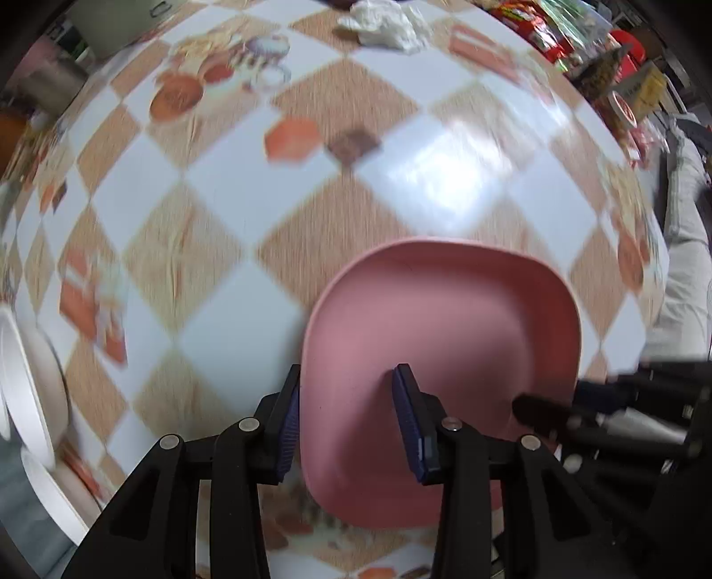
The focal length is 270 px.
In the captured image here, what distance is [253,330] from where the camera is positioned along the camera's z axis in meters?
0.123

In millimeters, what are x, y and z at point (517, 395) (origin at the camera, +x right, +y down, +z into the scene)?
(89, 49, 122)

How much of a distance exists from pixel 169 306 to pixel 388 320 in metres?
0.111

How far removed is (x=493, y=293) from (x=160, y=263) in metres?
0.170

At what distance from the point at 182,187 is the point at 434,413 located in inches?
6.21

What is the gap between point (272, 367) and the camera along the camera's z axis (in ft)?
0.405

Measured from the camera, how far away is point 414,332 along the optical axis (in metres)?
0.120

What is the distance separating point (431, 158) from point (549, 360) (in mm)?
124

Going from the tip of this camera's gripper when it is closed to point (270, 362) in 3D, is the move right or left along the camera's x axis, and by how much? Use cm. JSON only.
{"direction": "left", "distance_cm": 3.8}

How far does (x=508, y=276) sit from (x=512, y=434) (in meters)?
0.087

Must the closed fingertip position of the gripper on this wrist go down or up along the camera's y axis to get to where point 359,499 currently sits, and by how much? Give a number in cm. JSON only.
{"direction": "down", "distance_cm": 6.6}

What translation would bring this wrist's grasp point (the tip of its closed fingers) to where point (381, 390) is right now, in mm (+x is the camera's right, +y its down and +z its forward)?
(14, 5, -10)

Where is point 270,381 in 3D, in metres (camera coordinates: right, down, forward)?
(-0.039, 0.037, 0.123)

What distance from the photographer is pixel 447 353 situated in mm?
120

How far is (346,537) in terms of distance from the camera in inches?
5.04

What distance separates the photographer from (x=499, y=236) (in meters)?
0.126

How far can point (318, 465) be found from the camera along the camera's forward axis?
0.366 ft

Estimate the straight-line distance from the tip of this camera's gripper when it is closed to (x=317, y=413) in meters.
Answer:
0.026

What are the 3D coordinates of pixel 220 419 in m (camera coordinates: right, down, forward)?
(-0.068, 0.061, 0.123)

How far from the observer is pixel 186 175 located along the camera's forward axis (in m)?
0.118

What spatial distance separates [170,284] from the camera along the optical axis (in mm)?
120

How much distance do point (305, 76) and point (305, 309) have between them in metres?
0.136
